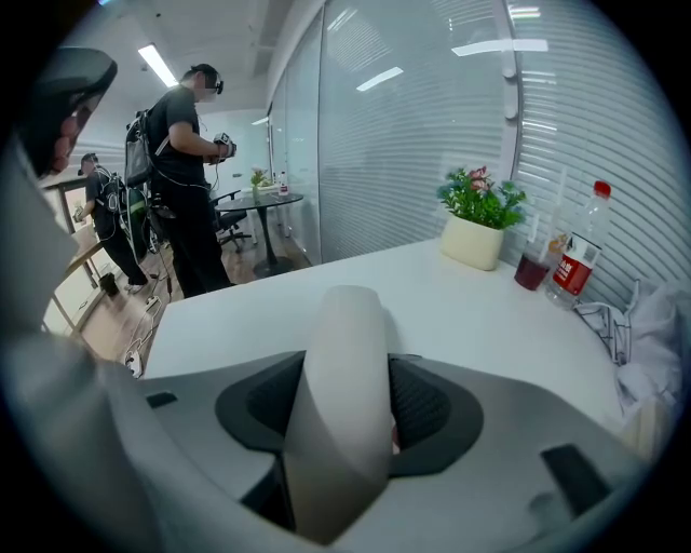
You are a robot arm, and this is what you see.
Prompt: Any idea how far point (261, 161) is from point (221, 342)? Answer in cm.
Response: ~420.2 cm

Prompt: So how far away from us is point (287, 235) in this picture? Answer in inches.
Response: I'd say 98.7 in.

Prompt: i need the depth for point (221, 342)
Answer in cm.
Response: Looks like 11.9 cm.

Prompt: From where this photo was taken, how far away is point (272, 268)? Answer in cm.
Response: 165.0 cm or so.

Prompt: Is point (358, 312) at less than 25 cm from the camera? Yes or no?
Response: Yes.

